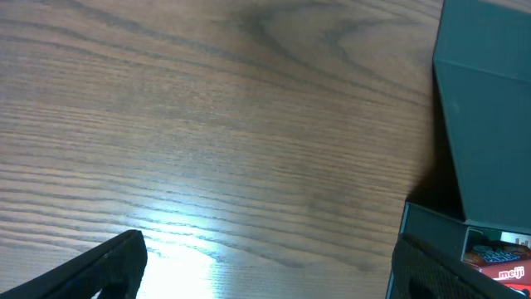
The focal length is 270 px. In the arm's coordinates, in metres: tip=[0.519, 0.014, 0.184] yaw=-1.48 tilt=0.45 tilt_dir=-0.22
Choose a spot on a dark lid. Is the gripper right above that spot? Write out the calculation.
Dark lid: pixel (482, 57)
Going straight down, the gripper lands at: (240, 176)
Offset right in the image ≈ 0.280 m
Offset up in the image ≈ 0.137 m
Image right, in the arm's axes = (cos(yaw), sin(yaw)) = (cos(-1.48), sin(-1.48)) = (0.091, -0.996)
Image up, in the arm's axes = (-sin(yaw), cos(yaw)) = (0.996, 0.091)
Move = offset right × image right + offset up × image up = 0.280 × (0.091, -0.996) + 0.137 × (0.996, 0.091) = (0.162, -0.266) m
Goal = tip + move = (0.519, 0.014) + (0.162, -0.266) = (0.681, -0.252) m
Distance to move = √(0.162² + (-0.266)²) = 0.311 m
Lined up (within 0.02 m)? 0.311 ≥ 0.02, so no
